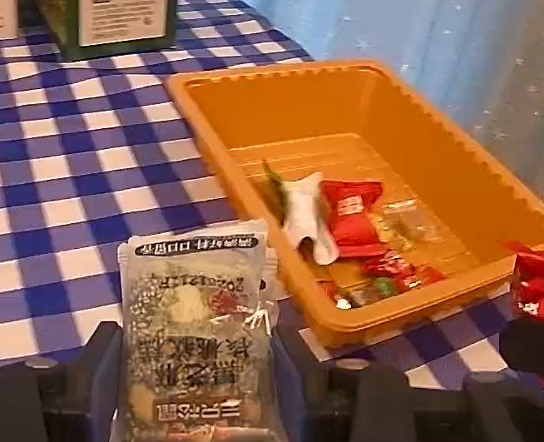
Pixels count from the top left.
Pixel [73, 64] or pixel [408, 284], farther from camera?

pixel [73, 64]

From the camera's point of view, which is nearer: pixel [19, 424] or pixel [498, 109]?

pixel [19, 424]

Would pixel [318, 138] be more than 27cm from the camera in this shot?

yes

